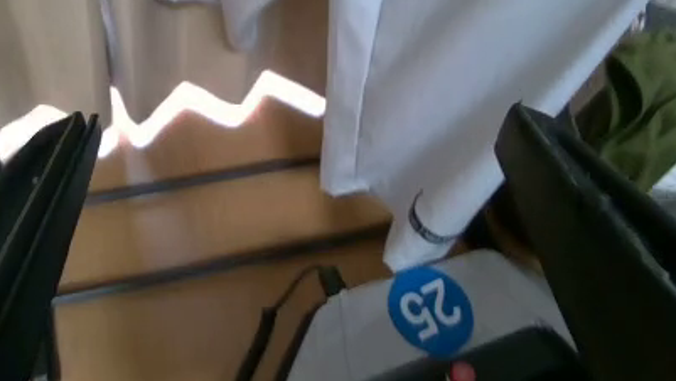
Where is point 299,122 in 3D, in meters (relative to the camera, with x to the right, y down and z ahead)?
(-0.078, -0.133, 1.059)

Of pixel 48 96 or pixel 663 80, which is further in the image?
pixel 48 96

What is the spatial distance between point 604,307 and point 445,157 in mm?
456

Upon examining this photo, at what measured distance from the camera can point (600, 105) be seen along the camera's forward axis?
687 millimetres

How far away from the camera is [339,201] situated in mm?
1004

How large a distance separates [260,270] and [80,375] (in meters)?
0.31

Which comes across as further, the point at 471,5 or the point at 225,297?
the point at 225,297

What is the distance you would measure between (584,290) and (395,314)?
0.56m

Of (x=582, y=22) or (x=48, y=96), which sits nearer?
(x=582, y=22)

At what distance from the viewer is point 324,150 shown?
2.374 feet

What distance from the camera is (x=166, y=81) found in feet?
3.02

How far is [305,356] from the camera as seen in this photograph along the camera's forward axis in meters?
0.65

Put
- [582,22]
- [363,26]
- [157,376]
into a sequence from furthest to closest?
[157,376] > [363,26] > [582,22]

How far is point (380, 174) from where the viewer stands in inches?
27.11

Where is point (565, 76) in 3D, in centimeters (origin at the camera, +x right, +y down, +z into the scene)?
(16.8, -8.7, 43.6)

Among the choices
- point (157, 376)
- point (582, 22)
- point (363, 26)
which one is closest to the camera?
point (582, 22)

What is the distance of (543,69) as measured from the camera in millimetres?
446

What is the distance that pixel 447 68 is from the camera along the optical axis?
50.8 cm

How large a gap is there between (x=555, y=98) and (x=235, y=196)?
24.21 inches

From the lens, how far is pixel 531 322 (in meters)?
0.70

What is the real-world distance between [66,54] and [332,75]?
435 millimetres

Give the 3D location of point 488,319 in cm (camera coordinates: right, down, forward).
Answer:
(17.3, 15.1, 69.3)

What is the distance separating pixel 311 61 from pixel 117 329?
0.56 meters
